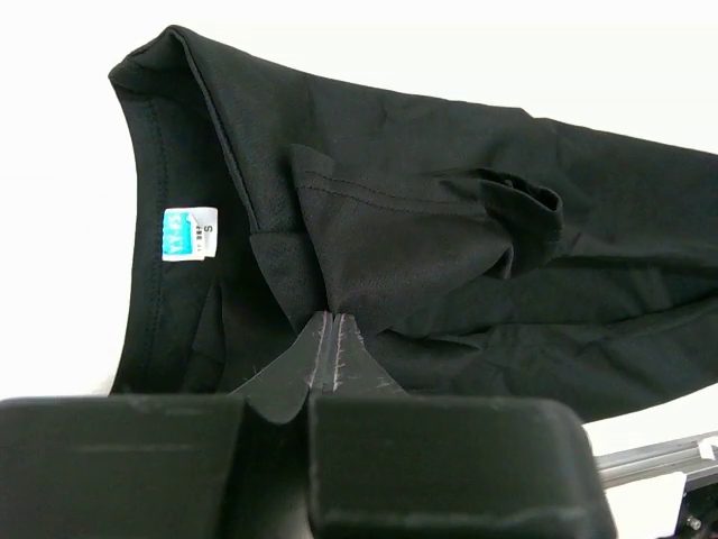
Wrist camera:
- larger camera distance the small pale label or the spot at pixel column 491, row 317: spot at pixel column 491, row 317
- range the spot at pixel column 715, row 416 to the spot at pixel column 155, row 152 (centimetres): 58.9
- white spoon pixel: can't see any white spoon
